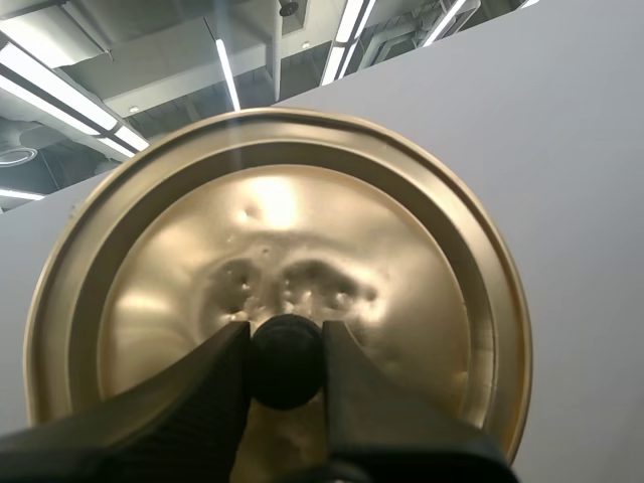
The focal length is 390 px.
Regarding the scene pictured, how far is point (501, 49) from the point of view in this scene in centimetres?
23.3

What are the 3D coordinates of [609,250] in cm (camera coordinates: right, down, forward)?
(15.5, 0.5, 21.5)

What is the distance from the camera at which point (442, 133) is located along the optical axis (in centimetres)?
22.1

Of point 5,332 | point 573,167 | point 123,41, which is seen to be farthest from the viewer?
point 123,41

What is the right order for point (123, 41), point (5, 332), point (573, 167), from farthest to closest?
point (123, 41) → point (573, 167) → point (5, 332)

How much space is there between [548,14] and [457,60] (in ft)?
0.23

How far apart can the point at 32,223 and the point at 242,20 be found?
41.0 centimetres

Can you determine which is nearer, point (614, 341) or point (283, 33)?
point (614, 341)

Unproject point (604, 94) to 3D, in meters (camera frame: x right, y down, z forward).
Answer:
(0.165, -0.088, 0.232)

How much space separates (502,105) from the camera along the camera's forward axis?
0.23 m

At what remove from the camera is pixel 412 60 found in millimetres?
225

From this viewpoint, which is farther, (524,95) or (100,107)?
(100,107)

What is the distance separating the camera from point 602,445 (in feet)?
0.64

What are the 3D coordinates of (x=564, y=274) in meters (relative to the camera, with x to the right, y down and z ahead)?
(0.129, 0.018, 0.213)

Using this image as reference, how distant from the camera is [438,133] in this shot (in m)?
0.22

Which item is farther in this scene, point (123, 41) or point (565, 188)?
point (123, 41)

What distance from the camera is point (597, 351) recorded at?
0.673ft

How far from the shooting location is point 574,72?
23.4 cm

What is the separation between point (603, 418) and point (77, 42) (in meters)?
0.62

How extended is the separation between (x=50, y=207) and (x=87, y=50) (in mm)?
394

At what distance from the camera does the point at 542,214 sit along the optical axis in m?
0.22

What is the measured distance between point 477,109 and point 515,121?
0.078 ft

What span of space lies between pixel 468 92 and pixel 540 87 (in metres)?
0.05
